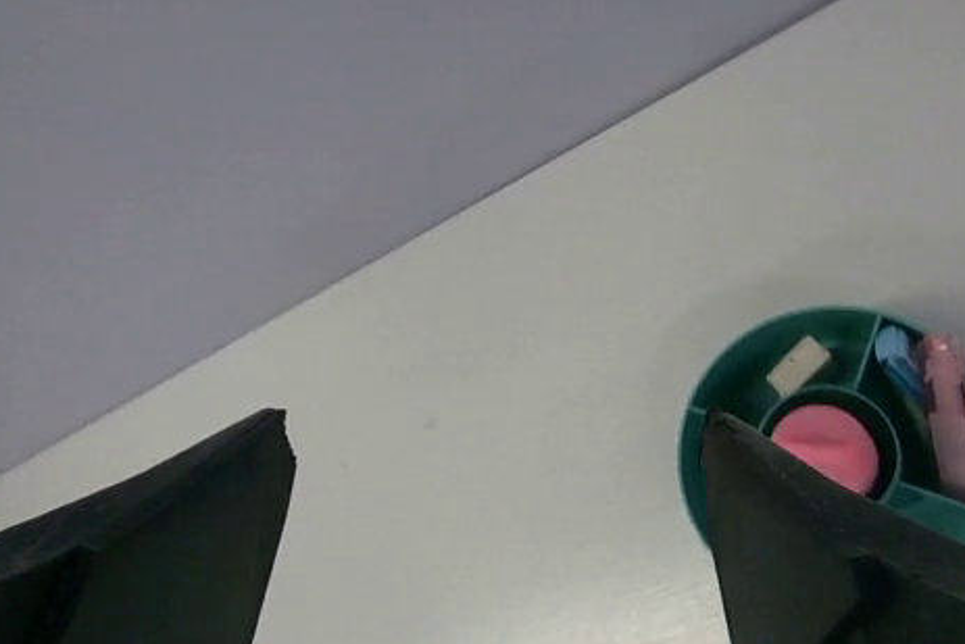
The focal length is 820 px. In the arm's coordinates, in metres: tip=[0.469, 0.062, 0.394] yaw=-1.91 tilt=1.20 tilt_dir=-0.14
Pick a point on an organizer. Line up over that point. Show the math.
Organizer: pixel (736, 388)
Where the gripper would land: (820, 521)
Gap right in the image ≈ -0.026 m
Gap up in the image ≈ 0.067 m
Image right, in the arm's axes = (cos(yaw), sin(yaw)) = (cos(-1.91), sin(-1.91)) = (-0.333, -0.943)
Image up, in the arm's axes = (-sin(yaw), cos(yaw)) = (0.943, -0.333)
Move = gap right × image right + gap up × image up = -0.026 × (-0.333, -0.943) + 0.067 × (0.943, -0.333) = (0.072, 0.002) m
New position = tip + move = (0.469, 0.062) + (0.072, 0.002) = (0.541, 0.064) m
Length of the move = √(0.072² + 0.002²) = 0.072 m
Lined up to begin with (within 0.02 m)? 0.072 ≥ 0.02, so no
